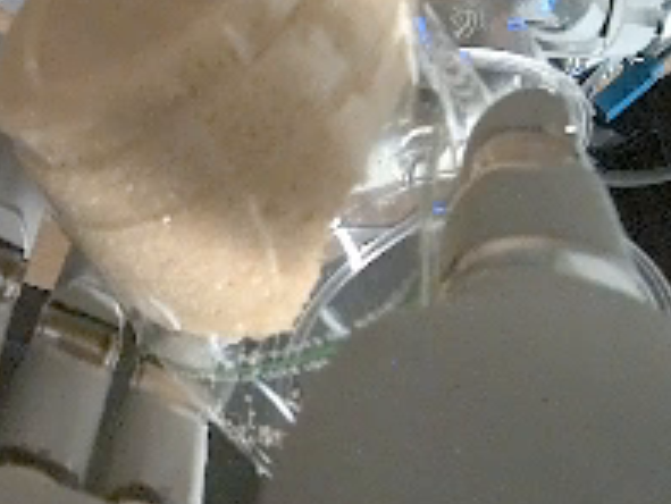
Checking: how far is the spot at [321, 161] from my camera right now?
10.5 cm.
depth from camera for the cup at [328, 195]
10.8 cm.
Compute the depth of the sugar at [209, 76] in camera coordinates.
9.4 cm.
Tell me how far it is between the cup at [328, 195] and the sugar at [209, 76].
2.4 cm.
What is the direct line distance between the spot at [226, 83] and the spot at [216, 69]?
0.2 cm.
